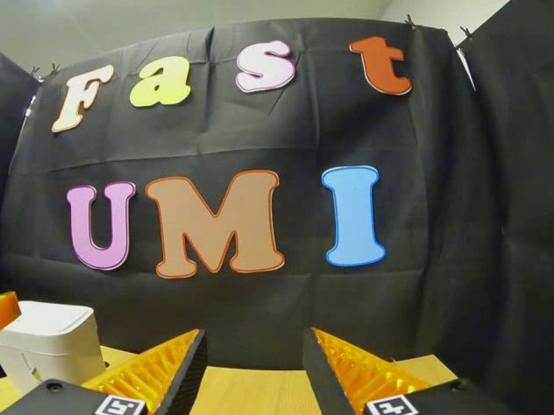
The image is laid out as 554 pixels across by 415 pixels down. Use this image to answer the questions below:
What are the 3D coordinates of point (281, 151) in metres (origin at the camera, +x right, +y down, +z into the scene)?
(0.016, -0.174, 0.768)

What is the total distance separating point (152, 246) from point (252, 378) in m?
0.495

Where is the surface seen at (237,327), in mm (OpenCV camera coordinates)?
(-101, 362, 703)

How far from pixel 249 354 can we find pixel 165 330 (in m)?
0.255

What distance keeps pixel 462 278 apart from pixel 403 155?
435 mm

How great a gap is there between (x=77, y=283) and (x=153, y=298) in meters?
0.280

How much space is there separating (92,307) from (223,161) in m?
0.660

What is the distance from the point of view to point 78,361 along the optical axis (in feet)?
1.062

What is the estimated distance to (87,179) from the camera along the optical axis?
2.600ft

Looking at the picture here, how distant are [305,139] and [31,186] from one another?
101.7 centimetres

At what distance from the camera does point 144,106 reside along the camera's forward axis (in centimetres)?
84.9

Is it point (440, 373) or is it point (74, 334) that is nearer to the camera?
point (74, 334)

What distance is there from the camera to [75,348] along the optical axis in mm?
331

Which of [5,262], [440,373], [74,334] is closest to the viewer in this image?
[74,334]

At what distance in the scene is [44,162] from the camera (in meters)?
0.831

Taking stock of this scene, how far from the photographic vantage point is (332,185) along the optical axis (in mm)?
745

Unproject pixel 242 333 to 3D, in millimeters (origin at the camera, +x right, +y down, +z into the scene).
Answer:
(-87, 379, 701)

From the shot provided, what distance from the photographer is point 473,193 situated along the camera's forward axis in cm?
72.1

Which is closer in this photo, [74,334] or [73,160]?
[74,334]

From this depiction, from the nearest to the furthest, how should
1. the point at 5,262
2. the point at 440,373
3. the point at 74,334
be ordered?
the point at 74,334 → the point at 440,373 → the point at 5,262

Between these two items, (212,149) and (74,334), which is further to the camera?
(212,149)

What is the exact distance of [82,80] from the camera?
934mm

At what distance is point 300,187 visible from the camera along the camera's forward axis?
74.8 centimetres
